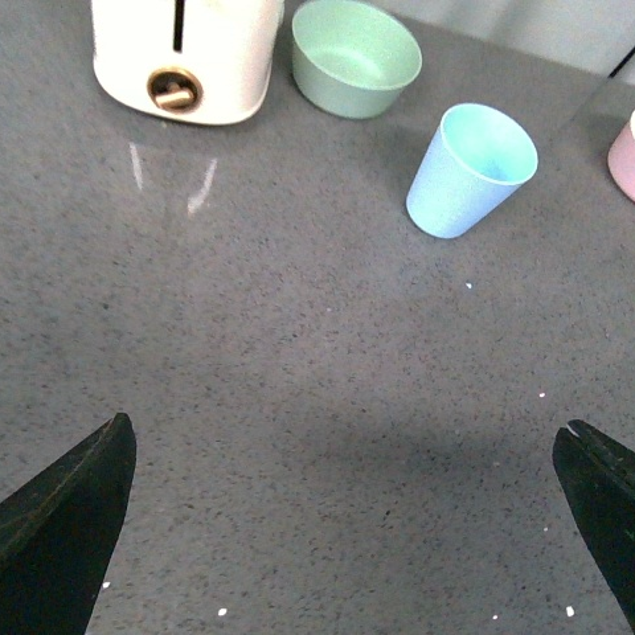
Which direction of camera yaw, left or right, would bring the blue cup closer to the middle of the image?
=> Right.
To push the blue cup out of the shot without it ever being centred, should the camera turn right or left?
=> Left.
